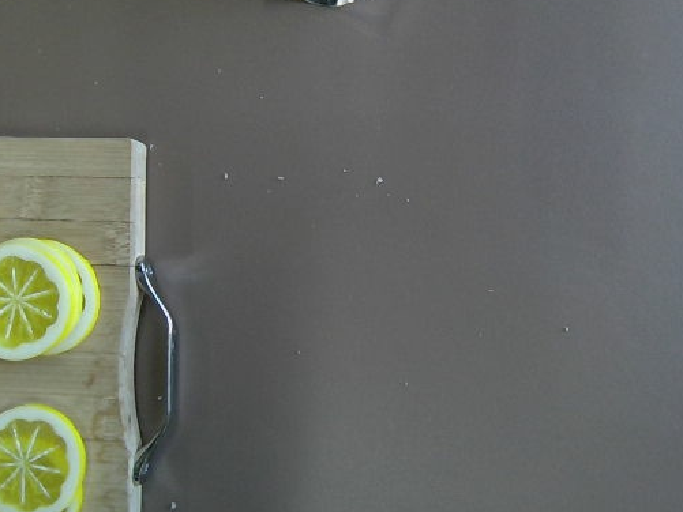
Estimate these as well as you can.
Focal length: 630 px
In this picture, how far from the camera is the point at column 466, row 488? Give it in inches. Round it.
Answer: Around 13 inches.
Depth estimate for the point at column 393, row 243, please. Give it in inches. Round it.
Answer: Somewhere near 13 inches.
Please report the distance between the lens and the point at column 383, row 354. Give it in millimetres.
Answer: Approximately 327 millimetres.
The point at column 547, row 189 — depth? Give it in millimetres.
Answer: That's 318 millimetres.
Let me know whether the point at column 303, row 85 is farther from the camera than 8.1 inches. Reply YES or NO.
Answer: YES
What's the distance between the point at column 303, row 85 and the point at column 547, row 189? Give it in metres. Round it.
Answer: That's roughly 0.14 metres.
